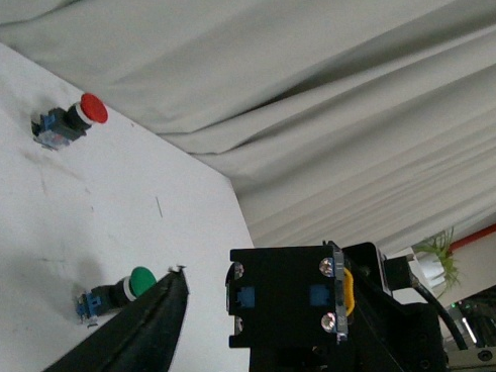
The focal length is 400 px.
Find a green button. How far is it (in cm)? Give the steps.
Location: (142, 279)
Edge pixels: (130, 287), (150, 272)
Apparent size = √((150 - 130)² + (287 - 272)²) = 25 px
Physical size ≈ 2.6 cm
Distance = focal length · physical size / apparent size = 400 · 2.6 / 25 = 41.6 cm
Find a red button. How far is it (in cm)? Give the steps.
Location: (93, 107)
Edge pixels: (82, 97), (106, 121)
Apparent size = √((106 - 82)² + (121 - 97)²) = 34 px
Physical size ≈ 3.6 cm
Distance = focal length · physical size / apparent size = 400 · 3.6 / 34 = 42.4 cm
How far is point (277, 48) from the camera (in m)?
0.625
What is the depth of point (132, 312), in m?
0.081
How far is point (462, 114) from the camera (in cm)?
100.4
